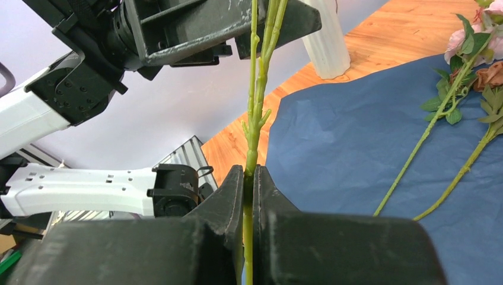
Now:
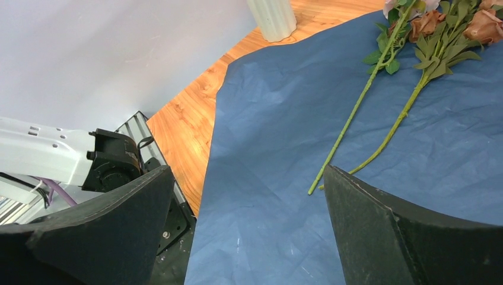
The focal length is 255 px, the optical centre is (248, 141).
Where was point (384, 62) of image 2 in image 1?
[444, 111]
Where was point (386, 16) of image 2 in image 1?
[447, 62]
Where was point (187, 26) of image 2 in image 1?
[245, 61]
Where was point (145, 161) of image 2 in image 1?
[199, 187]
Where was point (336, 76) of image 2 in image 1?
[390, 121]
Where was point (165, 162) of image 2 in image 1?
[217, 188]
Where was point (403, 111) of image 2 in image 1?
[464, 166]
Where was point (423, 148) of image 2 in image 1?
[488, 208]
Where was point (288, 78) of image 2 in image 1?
[341, 118]
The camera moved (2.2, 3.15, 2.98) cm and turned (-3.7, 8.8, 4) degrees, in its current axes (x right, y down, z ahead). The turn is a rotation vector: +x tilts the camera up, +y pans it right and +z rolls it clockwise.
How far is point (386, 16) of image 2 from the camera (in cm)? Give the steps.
Same point in image 1: (447, 62)
Lens distortion: small
Without the rotation = (447, 62) rotated by (3.7, -8.8, -4) degrees = (388, 41)
Parallax in y = 41 − 16 = 25 px
Pixels from centre = 41 − 141 = -100 px
Depth = (focal length × move down − pixels from centre × move ahead) ÷ parallax = (255 × 3.15 − (-100) × 2.98) ÷ 25 = (803.25 − (-298)) ÷ 25 = 1101.25 ÷ 25 = 44.0 cm
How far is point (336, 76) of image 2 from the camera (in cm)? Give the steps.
Same point in image 1: (390, 121)
Lens distortion: small
Without the rotation = (390, 121) rotated by (3.7, -8.8, -4) degrees = (341, 98)
Parallax in y = 98 − 76 = 22 px
Pixels from centre = 98 − 141 = -43 px
Depth = (focal length × move down − pixels from centre × move ahead) ÷ parallax = (255 × 3.15 − (-43) × 2.98) ÷ 22 = (803.25 − (-128.14)) ÷ 22 = 931.39 ÷ 22 = 42.3 cm
